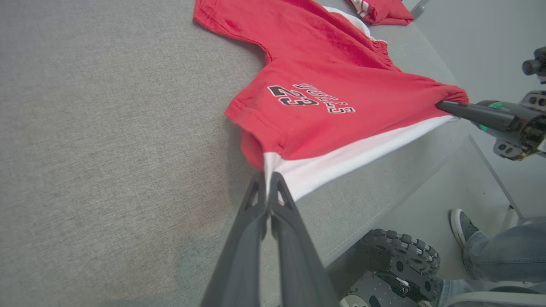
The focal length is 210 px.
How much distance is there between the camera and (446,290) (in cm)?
42.3

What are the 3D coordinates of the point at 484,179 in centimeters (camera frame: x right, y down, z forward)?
(104.4, 8.1, 98.3)

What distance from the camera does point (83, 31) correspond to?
0.645 ft

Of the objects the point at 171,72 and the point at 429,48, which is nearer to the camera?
the point at 171,72

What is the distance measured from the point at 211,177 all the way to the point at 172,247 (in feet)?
0.22

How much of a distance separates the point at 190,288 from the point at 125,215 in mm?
80

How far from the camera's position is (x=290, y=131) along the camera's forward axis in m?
0.14

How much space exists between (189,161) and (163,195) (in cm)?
3.7

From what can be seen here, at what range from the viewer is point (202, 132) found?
20.6 cm

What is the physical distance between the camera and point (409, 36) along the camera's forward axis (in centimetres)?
48.1

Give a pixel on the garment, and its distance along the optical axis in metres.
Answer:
[341, 72], 0.251 metres

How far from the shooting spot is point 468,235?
2.454 ft

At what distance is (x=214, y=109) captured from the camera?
218mm

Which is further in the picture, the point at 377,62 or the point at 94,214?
the point at 377,62

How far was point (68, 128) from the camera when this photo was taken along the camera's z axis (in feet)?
0.54

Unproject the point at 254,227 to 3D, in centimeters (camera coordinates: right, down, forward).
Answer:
(-0.7, 2.3, 7.5)

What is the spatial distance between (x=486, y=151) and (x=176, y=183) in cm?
149.8

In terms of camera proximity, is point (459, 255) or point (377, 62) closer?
point (377, 62)
